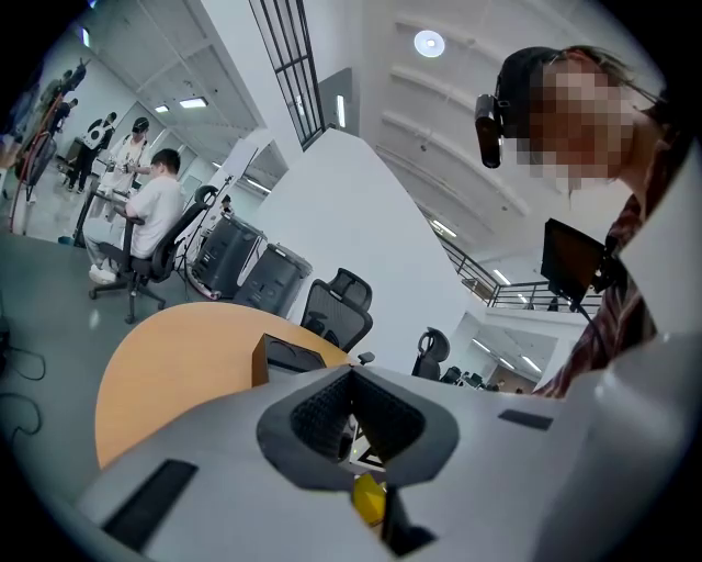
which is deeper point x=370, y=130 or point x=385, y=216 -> point x=370, y=130
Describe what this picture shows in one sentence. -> A tilted fisheye view from a gripper shows a bright indoor workspace with a wooden-topped table, black office chairs, several people in the background, and a person with a blurred face and head-mounted gear close by on the right.
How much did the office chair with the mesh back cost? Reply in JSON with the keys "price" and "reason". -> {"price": null, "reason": "The photo does not show what the chair cost."}
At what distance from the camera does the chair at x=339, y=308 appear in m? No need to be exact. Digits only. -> 1.0
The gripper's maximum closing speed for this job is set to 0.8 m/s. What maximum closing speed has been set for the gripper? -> The maximum closing speed is set to 0.8 m/s.
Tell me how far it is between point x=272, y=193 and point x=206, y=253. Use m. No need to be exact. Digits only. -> 1.6
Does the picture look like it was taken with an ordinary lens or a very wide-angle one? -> It looks like a very wide-angle fisheye lens, with curved distortion and dark corners.
